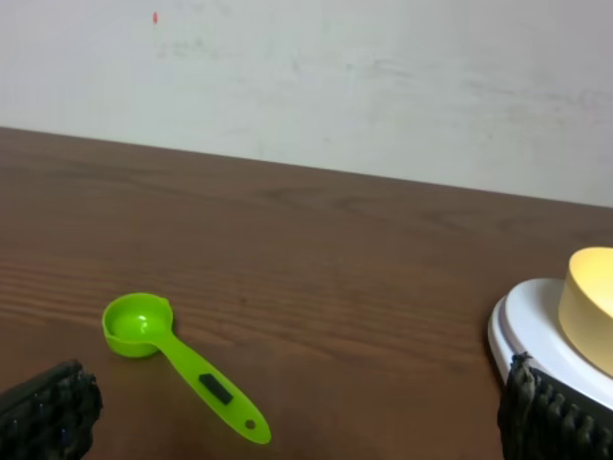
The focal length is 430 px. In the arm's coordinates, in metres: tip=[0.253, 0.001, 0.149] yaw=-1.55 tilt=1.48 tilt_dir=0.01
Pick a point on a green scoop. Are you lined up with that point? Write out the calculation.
Green scoop: pixel (174, 359)
Where the gripper would land if it went straight down: below the picture
Error right in the picture ≈ -0.065 m
Error up in the picture ≈ 0.134 m
Picture right, in the arm's axes = (cos(yaw), sin(yaw)) = (cos(-1.55), sin(-1.55)) = (0.021, -1.000)
Picture up, in the arm's axes = (-sin(yaw), cos(yaw)) = (1.000, 0.021)
Move = error right × picture right + error up × picture up = -0.065 × (0.021, -1.000) + 0.134 × (1.000, 0.021) = (0.133, 0.068) m
New position = tip + move = (0.253, 0.001) + (0.133, 0.068) = (0.386, 0.069) m
Distance to move = √(0.133² + 0.068²) = 0.149 m
Lined up (within 0.02 m)? 0.149 ≥ 0.02, so no
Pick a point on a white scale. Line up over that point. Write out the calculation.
White scale: pixel (524, 330)
Where the gripper would land if it went straight down: below the picture
Error right in the picture ≈ 0.180 m
Error up in the picture ≈ 0.170 m
Picture right, in the arm's axes = (cos(yaw), sin(yaw)) = (cos(-1.55), sin(-1.55)) = (0.021, -1.000)
Picture up, in the arm's axes = (-sin(yaw), cos(yaw)) = (1.000, 0.021)
Move = error right × picture right + error up × picture up = 0.180 × (0.021, -1.000) + 0.170 × (1.000, 0.021) = (0.174, -0.176) m
New position = tip + move = (0.253, 0.001) + (0.174, -0.176) = (0.427, -0.175) m
Distance to move = √(0.174² + (-0.176)²) = 0.247 m
Lined up to begin with (within 0.02 m)? 0.247 ≥ 0.02, so no
